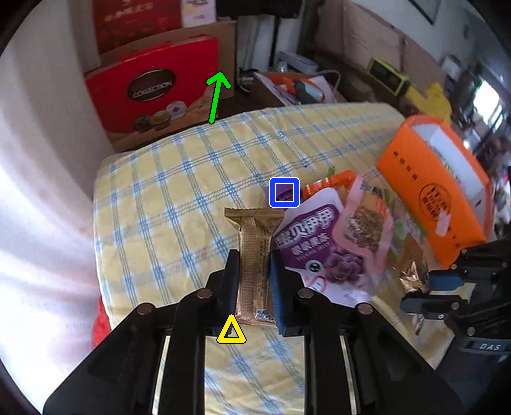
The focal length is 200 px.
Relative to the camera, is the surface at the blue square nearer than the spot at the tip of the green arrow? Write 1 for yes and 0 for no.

1

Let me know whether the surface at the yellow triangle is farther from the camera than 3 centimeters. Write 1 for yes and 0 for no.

1

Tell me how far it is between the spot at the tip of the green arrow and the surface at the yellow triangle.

60.8 centimeters

